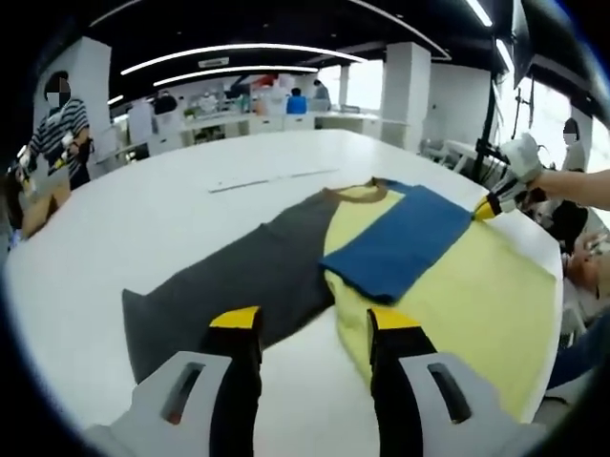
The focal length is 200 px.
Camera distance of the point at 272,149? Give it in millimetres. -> About 629 mm.
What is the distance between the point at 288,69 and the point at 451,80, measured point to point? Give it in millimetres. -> About 4665 mm.
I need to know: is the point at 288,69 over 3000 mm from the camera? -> Yes.
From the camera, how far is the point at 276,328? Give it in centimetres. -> About 15.4 cm.
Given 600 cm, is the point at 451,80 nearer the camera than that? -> Yes.
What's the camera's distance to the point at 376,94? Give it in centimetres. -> About 401.9 cm.
